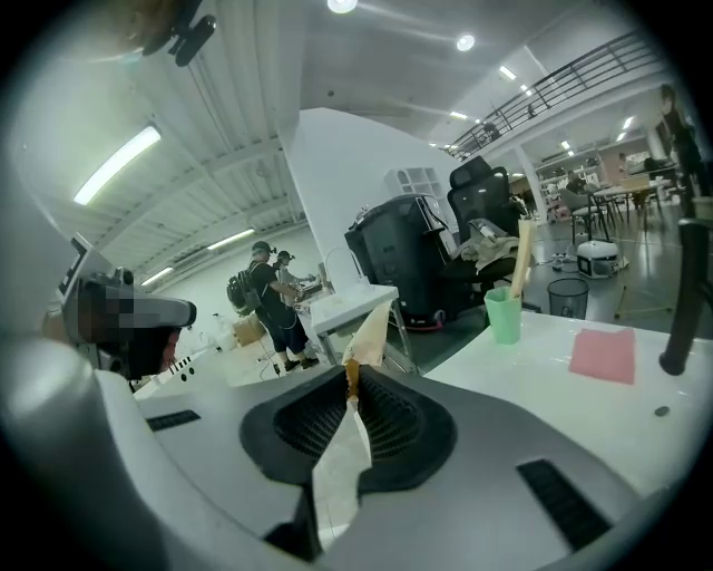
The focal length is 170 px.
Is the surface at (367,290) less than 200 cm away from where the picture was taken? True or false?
true

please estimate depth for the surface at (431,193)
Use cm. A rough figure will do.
260 cm

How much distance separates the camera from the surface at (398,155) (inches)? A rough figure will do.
104 in

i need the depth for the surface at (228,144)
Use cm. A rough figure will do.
141 cm

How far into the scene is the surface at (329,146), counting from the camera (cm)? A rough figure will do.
224 cm

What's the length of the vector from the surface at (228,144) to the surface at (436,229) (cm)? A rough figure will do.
251 cm

